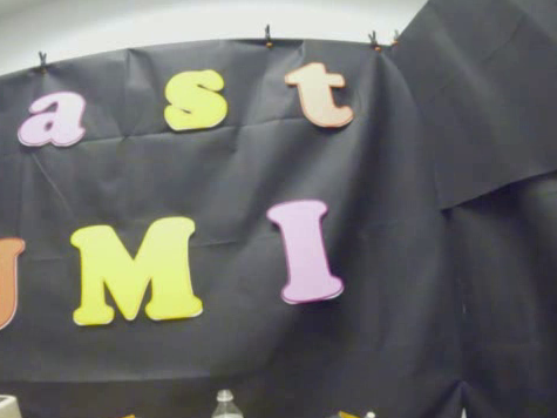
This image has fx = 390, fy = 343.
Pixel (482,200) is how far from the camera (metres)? Roughly 0.894 metres.
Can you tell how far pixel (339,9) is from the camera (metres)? That's 1.504 metres.
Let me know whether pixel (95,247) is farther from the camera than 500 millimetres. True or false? true
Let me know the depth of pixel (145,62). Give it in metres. Its depth is about 1.211 metres.
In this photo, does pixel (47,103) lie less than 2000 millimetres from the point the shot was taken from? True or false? true
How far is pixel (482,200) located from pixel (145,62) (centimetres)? Estimated: 118.2 centimetres.
